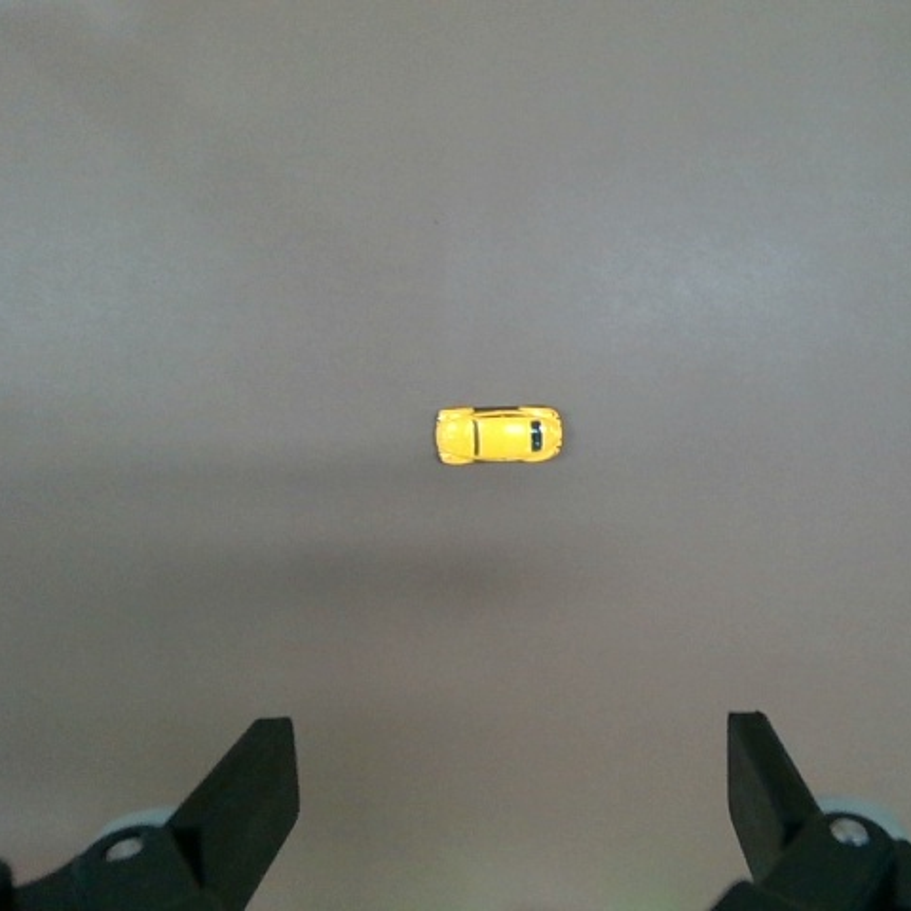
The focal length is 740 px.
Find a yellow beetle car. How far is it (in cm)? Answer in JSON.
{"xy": [522, 431], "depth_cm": 59.5}
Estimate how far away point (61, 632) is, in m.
0.66
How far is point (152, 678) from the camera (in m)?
0.67
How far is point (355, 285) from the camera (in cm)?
61.7
